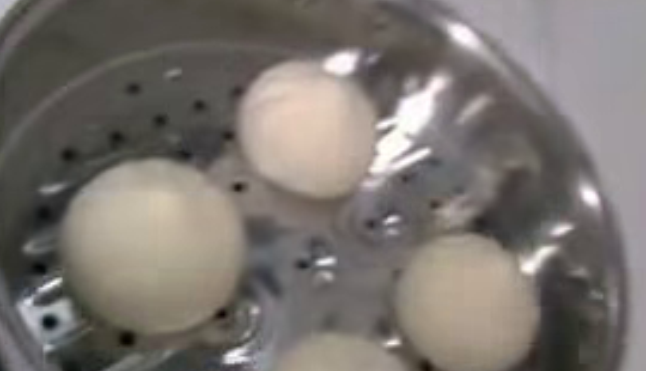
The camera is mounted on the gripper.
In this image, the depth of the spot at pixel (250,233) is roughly 40cm.
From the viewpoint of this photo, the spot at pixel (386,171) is 46cm away.
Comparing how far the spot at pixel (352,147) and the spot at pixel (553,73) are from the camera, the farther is the spot at pixel (553,73).
